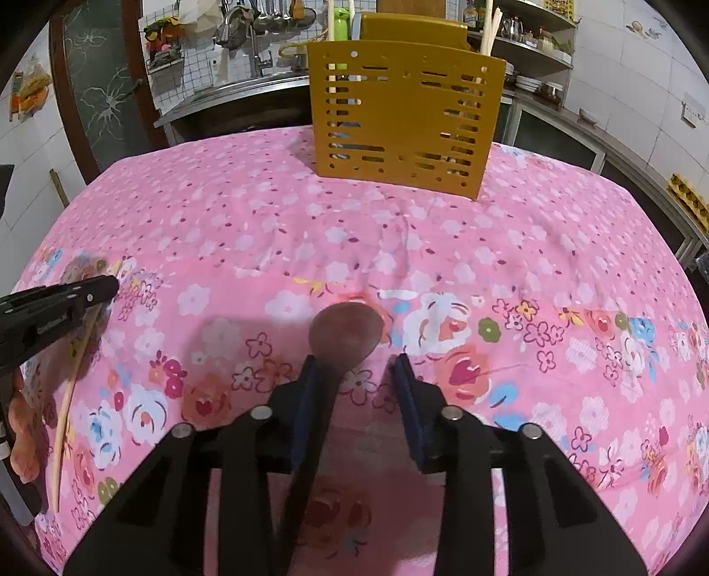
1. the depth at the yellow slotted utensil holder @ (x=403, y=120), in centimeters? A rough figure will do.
18 centimeters
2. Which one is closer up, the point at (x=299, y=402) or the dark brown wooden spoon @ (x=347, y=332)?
The point at (x=299, y=402)
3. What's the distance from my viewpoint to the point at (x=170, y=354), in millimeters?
127 millimeters
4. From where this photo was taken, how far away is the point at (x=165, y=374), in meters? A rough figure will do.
0.12 meters
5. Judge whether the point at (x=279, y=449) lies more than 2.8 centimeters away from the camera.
Yes
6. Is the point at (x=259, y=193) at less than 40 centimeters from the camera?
Yes
